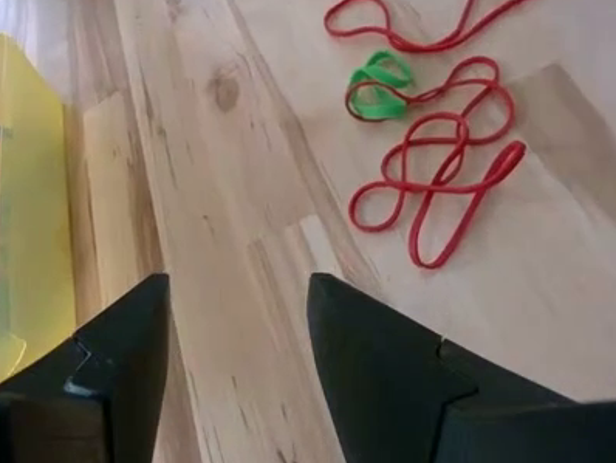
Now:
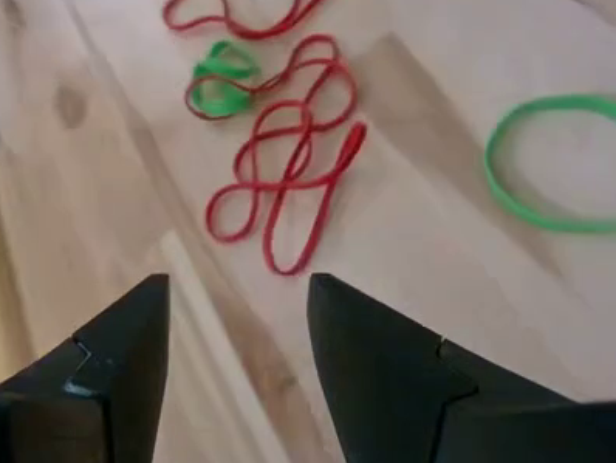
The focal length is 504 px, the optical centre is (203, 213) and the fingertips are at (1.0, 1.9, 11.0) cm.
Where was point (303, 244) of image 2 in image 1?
[445, 243]
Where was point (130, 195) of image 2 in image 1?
[275, 178]
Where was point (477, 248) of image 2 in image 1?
out of view
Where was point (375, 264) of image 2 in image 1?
[516, 270]
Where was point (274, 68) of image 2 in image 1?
[433, 82]
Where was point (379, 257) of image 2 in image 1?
[522, 265]
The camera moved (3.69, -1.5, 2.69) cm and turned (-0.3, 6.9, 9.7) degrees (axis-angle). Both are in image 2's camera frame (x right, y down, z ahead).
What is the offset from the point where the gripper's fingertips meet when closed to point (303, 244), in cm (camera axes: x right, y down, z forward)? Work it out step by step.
In image 1: (445, 243)
Lens distortion: small
Corrected for the turn = (445, 243) rotated by (0.3, -6.9, -9.7) degrees = (376, 205)
Disparity in x = 376 − 303 = 73 px
Pixels from centre = 376 − 203 = 173 px
Depth = (focal length × move right − pixels from centre × move ahead) / disparity = (504 × 3.69 − 173 × 2.69) / 73 = (1859.76 − 465.37) / 73 = 1394.39 / 73 = 19.1 cm
Right of the camera = (x − centre x) × depth / focal length = (303 − 203) × 19.1 / 504 = 3.8 cm
Down from the camera = (y − centre y) × depth / focal length = (244 − 213) × 19.1 / 504 = 1.2 cm
Offset = (right, down, depth) − fingertips = (3.8, 1.2, 19.1) − (1.0, 1.9, 11.0) = (2.8, -0.7, 8.1) cm
Between the fingers? no
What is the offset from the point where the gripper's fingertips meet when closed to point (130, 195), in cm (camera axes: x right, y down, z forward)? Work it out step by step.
In image 1: (275, 178)
Lens distortion: small
Corrected for the turn = (275, 178) rotated by (0.3, -6.9, -9.7) degrees = (207, 169)
Disparity in x = 207 − 130 = 77 px
Pixels from centre = 207 − 203 = 4 px
Depth = (focal length × move right − pixels from centre × move ahead) / disparity = (504 × 3.69 − 4 × 2.69) / 77 = (1859.76 − 10.76) / 77 = 1849 / 77 = 24.0 cm
Right of the camera = (x − centre x) × depth / focal length = (130 − 203) × 24.0 / 504 = -3.5 cm
Down from the camera = (y − centre y) × depth / focal length = (195 − 213) × 24.0 / 504 = -0.9 cm
Offset = (right, down, depth) − fingertips = (-3.5, -0.9, 24.0) − (1.0, 1.9, 11.0) = (-4.5, -2.8, 13.0) cm
Between the fingers? no
